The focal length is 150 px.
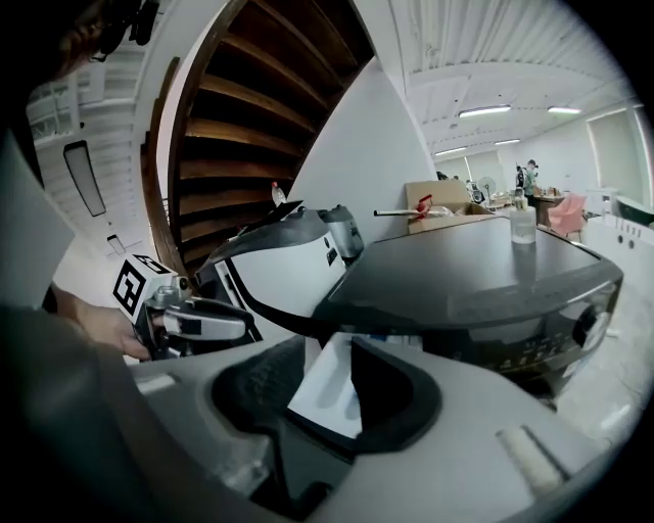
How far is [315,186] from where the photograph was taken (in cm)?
163.3

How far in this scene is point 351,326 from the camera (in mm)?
235

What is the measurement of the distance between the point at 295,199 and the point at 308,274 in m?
1.50

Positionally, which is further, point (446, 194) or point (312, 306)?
point (446, 194)

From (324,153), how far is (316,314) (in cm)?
169.7

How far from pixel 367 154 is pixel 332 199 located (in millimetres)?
593

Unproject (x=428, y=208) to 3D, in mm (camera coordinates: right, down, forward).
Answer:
(600, -306, 792)

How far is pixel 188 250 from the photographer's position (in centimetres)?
118.9

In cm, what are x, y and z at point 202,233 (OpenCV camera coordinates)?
(-113.8, -24.8, 117.2)

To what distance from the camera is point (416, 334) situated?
6.73 inches

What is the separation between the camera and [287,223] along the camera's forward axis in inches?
21.04

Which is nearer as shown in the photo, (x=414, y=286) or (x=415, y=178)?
(x=414, y=286)

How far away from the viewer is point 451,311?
16.9 cm

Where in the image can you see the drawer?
[333, 393]

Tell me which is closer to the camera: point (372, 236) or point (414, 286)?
point (414, 286)

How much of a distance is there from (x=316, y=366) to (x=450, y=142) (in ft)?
20.83

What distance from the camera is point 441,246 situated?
1.245 ft

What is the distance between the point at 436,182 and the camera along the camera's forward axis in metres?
1.14
